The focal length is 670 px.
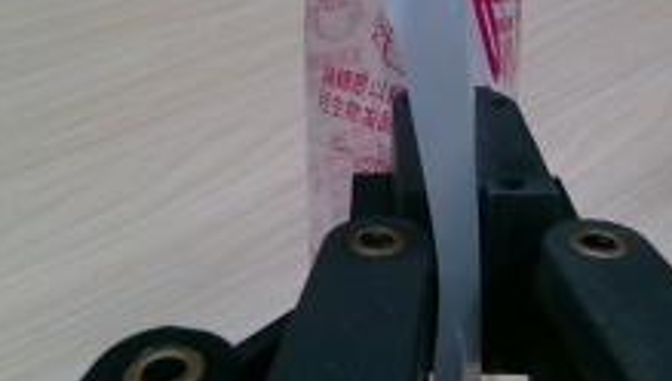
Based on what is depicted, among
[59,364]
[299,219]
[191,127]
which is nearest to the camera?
[59,364]

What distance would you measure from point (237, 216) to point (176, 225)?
0.027 meters

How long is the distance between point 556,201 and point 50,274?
0.264 metres

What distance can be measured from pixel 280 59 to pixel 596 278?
339mm

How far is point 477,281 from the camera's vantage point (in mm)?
84

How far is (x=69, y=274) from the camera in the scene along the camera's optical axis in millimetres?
296

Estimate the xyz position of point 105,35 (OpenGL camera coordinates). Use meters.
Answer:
(-0.140, 0.096, -0.416)

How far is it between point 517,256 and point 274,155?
261 mm

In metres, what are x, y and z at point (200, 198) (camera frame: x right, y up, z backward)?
(-0.062, -0.003, -0.320)

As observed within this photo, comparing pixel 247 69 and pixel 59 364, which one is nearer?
pixel 59 364

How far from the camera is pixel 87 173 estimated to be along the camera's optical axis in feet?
1.102

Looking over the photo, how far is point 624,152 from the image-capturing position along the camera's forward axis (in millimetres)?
321

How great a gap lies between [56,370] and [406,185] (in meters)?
0.222

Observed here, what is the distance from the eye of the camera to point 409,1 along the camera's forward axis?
72mm

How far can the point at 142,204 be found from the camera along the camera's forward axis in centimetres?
32.0

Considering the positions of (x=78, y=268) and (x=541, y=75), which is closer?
(x=78, y=268)

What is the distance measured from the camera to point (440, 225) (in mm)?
79

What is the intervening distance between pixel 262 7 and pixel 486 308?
1.230 feet

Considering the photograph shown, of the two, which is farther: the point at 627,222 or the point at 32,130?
the point at 32,130

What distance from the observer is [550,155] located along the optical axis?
1.062ft

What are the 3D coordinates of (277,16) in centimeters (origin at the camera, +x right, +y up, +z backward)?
(-3.6, 11.1, -42.1)

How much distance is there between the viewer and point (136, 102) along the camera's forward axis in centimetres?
37.0

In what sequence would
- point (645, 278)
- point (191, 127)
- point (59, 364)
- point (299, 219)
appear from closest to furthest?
point (645, 278) → point (59, 364) → point (299, 219) → point (191, 127)
